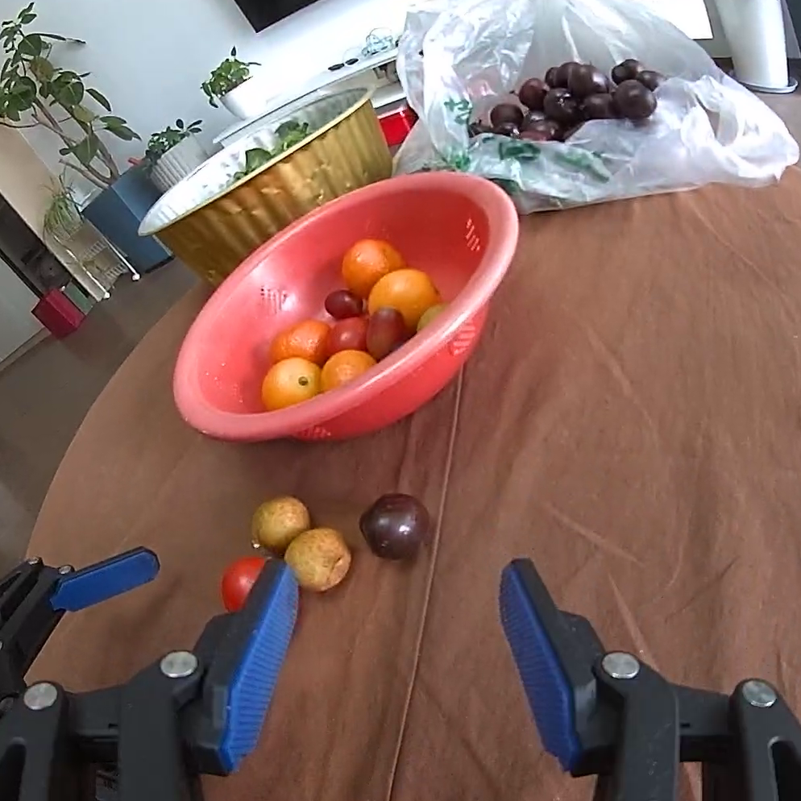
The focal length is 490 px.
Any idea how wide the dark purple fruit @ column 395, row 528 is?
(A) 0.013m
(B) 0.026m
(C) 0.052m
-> (B)
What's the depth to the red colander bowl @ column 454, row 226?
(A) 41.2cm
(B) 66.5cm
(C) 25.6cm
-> (C)
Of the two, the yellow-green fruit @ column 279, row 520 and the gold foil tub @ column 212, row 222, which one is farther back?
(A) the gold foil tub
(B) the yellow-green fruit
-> (A)
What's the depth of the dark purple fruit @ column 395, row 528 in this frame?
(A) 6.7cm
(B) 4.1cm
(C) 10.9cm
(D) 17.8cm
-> (D)
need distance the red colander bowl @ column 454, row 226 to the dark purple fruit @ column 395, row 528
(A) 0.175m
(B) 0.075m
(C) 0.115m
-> (A)
